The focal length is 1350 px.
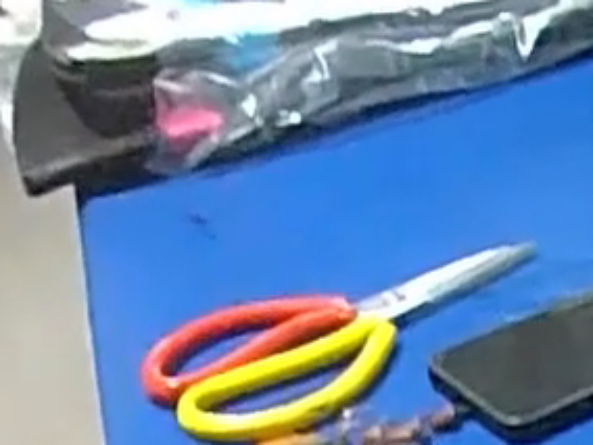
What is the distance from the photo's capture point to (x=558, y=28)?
1.01 metres

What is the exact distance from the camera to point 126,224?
36.10 inches

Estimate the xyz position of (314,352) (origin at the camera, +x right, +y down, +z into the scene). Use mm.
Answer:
(9, 61, 646)

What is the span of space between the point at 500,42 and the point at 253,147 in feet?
0.73

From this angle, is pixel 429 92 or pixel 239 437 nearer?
pixel 239 437

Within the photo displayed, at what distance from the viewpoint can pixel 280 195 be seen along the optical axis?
3.157 ft

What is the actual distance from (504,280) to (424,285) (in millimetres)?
42

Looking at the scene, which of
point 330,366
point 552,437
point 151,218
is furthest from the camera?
point 151,218

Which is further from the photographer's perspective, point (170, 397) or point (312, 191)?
point (312, 191)

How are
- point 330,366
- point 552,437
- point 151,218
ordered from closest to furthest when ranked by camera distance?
point 552,437
point 330,366
point 151,218

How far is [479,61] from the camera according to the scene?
3.257ft

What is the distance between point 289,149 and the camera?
0.94 metres

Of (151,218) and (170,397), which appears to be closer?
(170,397)

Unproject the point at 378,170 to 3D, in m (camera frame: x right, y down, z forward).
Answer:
(0.058, -0.037, 0.957)

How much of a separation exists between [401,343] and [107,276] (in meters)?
0.35

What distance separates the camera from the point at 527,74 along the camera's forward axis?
987 mm

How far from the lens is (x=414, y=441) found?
22.20 inches

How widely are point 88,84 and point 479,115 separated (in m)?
0.27

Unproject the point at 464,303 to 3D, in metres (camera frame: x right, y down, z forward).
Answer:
(0.085, 0.041, 0.683)

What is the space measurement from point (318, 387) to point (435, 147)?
37.5 cm

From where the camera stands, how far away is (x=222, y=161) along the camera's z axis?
941 millimetres

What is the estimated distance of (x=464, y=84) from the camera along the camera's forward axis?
0.98 metres
